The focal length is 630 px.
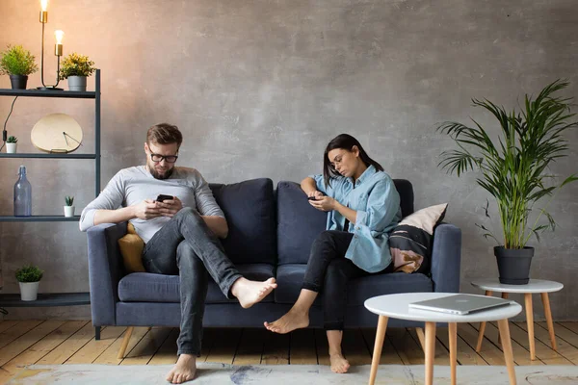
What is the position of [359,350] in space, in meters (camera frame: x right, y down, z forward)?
(0.36, 0.81, 3.23)

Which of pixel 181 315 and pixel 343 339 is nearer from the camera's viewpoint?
pixel 181 315

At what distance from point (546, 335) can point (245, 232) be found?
1.79m

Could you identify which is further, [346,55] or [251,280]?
[346,55]

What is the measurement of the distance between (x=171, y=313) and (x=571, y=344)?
2112 mm

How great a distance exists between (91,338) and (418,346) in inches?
70.1

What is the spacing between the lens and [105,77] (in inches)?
155

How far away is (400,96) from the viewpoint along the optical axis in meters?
3.96

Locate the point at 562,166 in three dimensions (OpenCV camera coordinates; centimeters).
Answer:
(171, -17, 397)

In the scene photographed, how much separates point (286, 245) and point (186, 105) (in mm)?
1145

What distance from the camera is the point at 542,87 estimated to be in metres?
3.95

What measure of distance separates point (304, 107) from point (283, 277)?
134 cm

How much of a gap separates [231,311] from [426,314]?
1.14 meters

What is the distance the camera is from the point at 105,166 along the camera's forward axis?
156 inches

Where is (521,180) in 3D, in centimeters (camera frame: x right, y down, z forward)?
(121, -6, 330)

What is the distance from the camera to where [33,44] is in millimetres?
3930

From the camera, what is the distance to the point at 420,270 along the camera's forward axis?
3.10m

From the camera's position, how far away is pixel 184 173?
11.4ft

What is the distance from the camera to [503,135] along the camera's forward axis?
398 centimetres

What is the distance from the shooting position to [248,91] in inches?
156

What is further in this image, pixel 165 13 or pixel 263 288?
pixel 165 13
